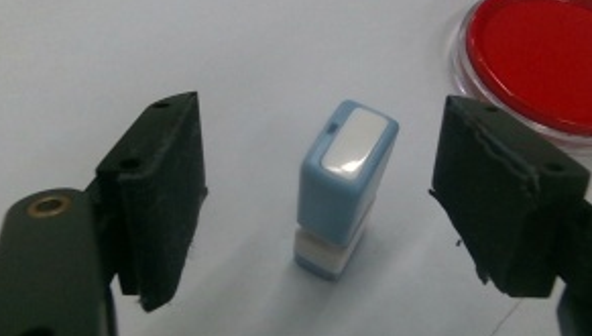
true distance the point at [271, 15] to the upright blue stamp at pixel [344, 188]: 0.122m
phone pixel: phone not found
